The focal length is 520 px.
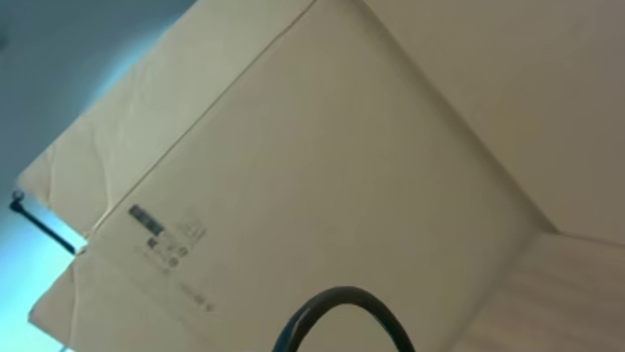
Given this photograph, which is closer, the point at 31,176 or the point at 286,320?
the point at 31,176

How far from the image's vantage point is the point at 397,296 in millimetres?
1024

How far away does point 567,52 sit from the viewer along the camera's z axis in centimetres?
66.2

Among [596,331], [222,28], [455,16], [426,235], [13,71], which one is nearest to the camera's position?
[455,16]

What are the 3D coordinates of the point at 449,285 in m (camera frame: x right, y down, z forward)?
(0.273, 0.220, 1.058)

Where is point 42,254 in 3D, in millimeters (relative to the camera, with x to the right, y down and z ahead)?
(-1890, 550, 3501)

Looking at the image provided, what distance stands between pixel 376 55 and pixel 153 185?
486mm

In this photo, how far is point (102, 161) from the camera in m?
0.886

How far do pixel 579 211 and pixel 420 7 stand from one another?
43.8cm

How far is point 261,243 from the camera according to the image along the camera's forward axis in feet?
3.113

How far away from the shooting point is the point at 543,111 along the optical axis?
2.566 feet

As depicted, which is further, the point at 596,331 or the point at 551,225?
the point at 551,225

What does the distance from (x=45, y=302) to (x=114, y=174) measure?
24.6cm

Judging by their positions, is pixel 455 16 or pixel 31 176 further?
pixel 31 176

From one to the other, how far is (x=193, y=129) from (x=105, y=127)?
0.153 metres

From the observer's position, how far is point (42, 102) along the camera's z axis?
3.552 meters

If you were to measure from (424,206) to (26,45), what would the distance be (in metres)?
3.479

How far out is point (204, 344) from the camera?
0.912 m

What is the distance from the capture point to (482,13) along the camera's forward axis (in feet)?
2.369

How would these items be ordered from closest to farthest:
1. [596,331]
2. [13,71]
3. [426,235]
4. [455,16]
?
[455,16] < [596,331] < [426,235] < [13,71]

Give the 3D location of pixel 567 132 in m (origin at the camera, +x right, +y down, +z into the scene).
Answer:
(0.367, -0.062, 0.777)

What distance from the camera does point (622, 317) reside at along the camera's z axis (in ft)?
2.698

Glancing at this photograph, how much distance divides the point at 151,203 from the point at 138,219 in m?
0.036
